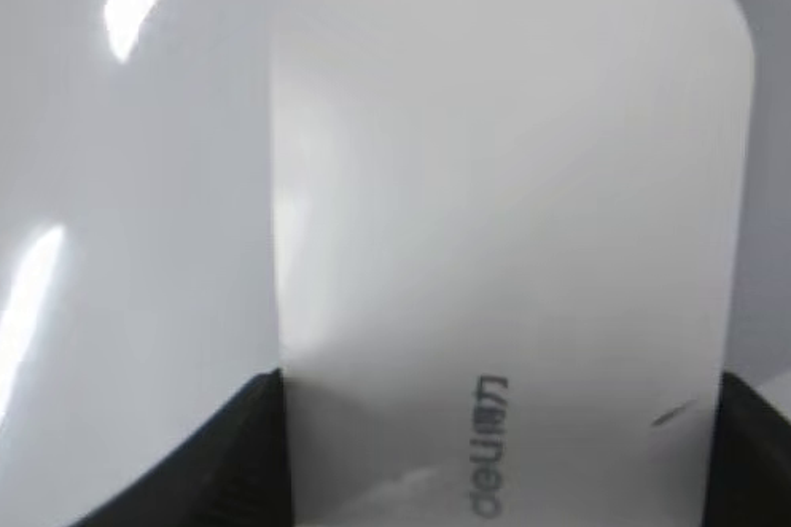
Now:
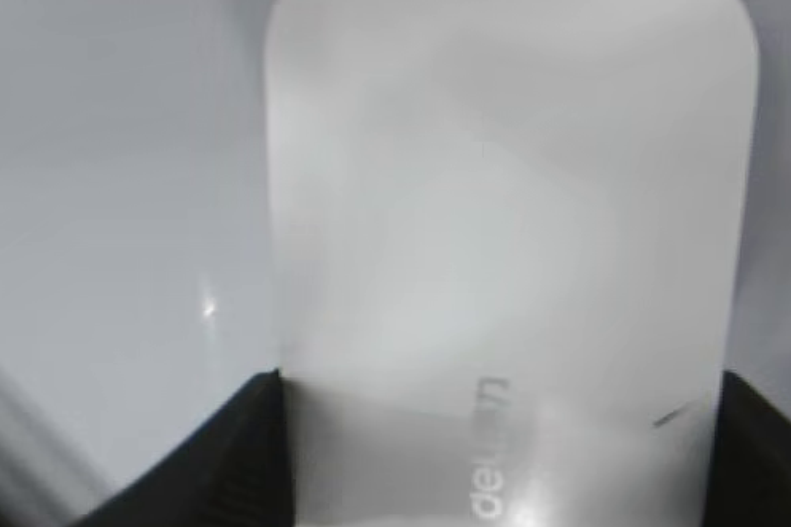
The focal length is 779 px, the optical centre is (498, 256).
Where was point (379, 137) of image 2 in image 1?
out of view
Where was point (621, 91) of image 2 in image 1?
out of view
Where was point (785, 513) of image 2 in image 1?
on the gripper
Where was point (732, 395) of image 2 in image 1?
on the gripper
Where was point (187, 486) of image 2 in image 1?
on the gripper
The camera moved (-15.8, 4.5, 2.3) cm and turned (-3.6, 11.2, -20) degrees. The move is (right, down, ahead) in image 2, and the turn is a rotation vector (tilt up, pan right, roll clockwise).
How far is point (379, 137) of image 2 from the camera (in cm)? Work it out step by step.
Match in image 1: out of view, so can't triangulate
Depth by eye ≈ 9.8 cm
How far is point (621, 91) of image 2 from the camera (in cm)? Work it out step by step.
Match in image 1: out of view, so can't triangulate
Depth by eye ≈ 9.4 cm
